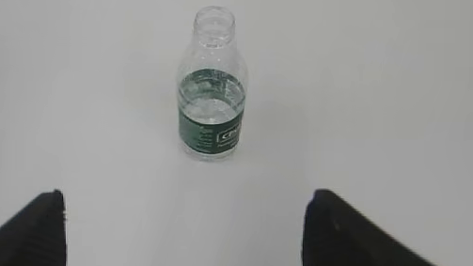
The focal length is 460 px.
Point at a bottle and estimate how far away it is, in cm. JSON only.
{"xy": [212, 88], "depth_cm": 36.6}
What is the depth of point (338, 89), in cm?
50.2
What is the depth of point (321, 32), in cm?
54.7
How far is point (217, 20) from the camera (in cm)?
33.1
